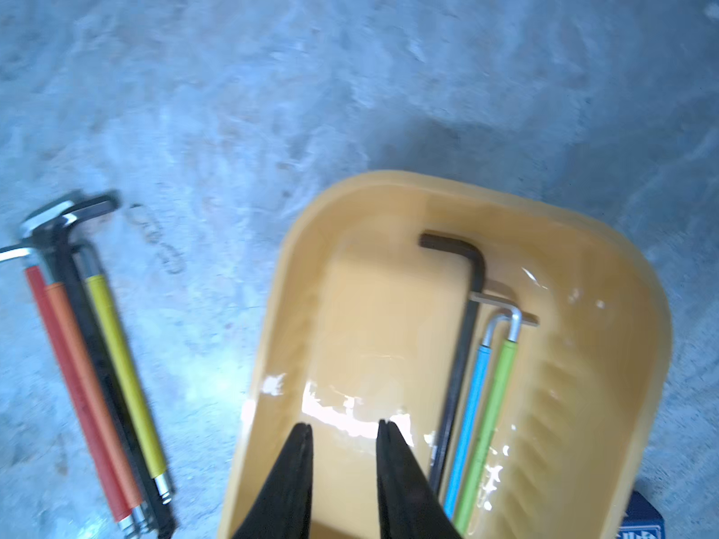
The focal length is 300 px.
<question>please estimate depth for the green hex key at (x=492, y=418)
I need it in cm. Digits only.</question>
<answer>18.9</answer>
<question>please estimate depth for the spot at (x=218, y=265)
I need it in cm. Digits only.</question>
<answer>20.0</answer>
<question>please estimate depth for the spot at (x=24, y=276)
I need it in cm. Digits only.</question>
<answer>20.4</answer>
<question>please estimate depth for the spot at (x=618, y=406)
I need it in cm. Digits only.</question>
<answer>14.0</answer>
